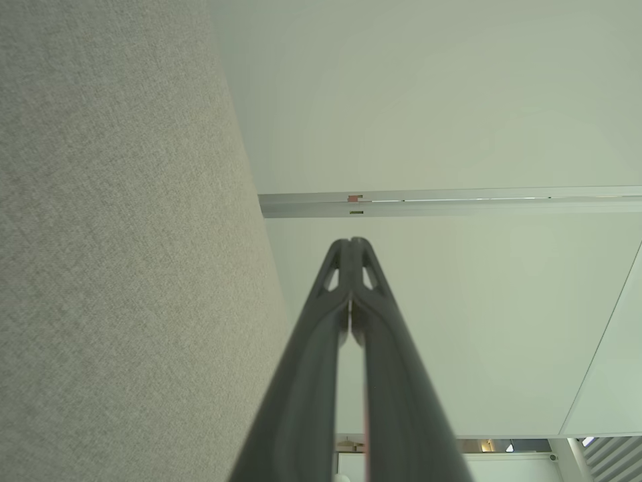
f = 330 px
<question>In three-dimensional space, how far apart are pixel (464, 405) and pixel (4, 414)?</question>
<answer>approx 1.240 m</answer>
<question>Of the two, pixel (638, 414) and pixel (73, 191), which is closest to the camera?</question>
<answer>Closer: pixel (73, 191)</answer>
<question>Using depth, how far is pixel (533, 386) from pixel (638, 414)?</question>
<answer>Best guess: 0.404 m.</answer>
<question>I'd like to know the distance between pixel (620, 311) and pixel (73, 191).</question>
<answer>About 1.146 m.</answer>
